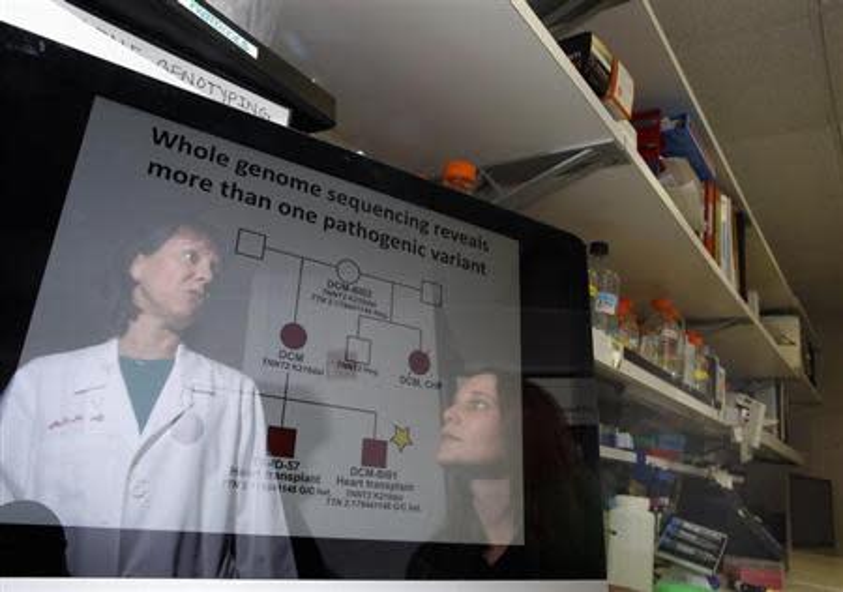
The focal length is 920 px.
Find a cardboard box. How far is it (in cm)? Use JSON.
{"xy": [602, 72], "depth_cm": 148.6}
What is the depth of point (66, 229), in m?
0.99
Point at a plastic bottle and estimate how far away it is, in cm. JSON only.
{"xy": [602, 289], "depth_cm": 185.5}
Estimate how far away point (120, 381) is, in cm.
99.4
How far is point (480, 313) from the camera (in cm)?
119.9
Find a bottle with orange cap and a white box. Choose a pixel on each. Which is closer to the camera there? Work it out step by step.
Bottle with orange cap: at (664, 338), depth ≈ 215.2 cm
White box: at (787, 338), depth ≈ 318.6 cm
Compare the depths: 215.2 < 318.6
Answer: bottle with orange cap
